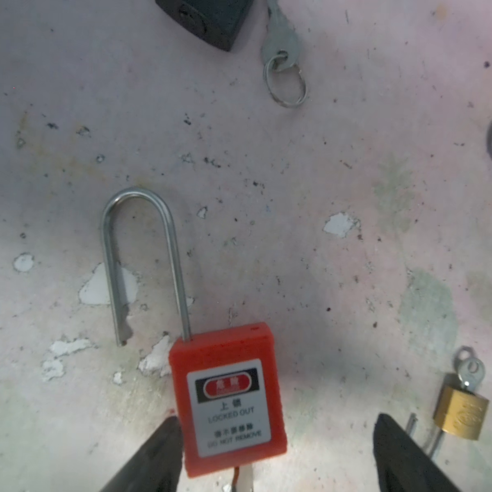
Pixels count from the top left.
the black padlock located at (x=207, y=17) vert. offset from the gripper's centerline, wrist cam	up: 12.0 cm
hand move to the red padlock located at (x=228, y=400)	left: 1.6 cm, up: 0.0 cm and forward: 1.1 cm
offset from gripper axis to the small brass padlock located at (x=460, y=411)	right: 9.1 cm and down: 3.0 cm
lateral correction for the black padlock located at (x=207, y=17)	left: 2.4 cm
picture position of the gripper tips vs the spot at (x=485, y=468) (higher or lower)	higher
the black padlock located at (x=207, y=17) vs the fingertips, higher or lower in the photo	higher
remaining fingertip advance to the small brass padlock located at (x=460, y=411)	2.8 cm
